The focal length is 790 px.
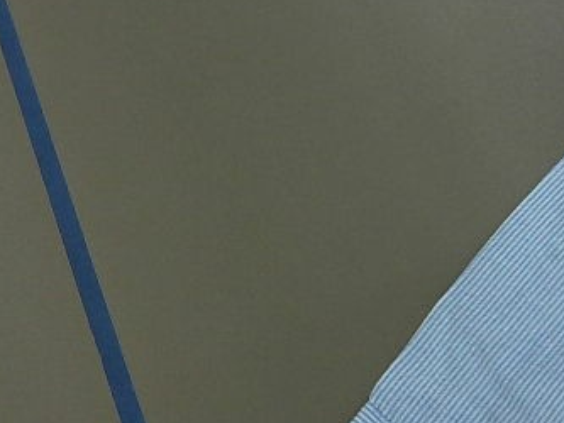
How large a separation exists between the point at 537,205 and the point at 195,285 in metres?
0.172

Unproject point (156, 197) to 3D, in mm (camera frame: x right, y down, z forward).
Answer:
(-62, -7, 395)

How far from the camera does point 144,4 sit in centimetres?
43.0

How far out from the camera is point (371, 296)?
374 mm

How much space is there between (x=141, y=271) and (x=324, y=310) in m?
0.089

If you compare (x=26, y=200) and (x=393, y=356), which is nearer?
(x=393, y=356)

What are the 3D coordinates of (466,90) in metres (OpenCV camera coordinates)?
(0.097, -0.064, 0.406)

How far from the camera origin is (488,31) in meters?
0.417

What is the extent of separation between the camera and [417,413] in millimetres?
354

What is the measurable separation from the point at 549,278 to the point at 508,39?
5.22 inches

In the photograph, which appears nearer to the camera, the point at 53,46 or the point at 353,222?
the point at 353,222

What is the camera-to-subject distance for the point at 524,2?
421 millimetres

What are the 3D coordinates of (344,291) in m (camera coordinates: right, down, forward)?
(0.030, 0.038, 0.376)

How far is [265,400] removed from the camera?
1.186ft

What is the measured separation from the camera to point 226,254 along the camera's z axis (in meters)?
0.384

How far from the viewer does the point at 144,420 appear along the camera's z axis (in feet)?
1.185

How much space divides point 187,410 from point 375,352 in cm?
8.9

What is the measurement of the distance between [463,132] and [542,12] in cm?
8.6

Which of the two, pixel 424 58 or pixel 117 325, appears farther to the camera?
pixel 424 58

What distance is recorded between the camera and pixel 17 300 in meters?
0.381

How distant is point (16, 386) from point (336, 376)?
145mm
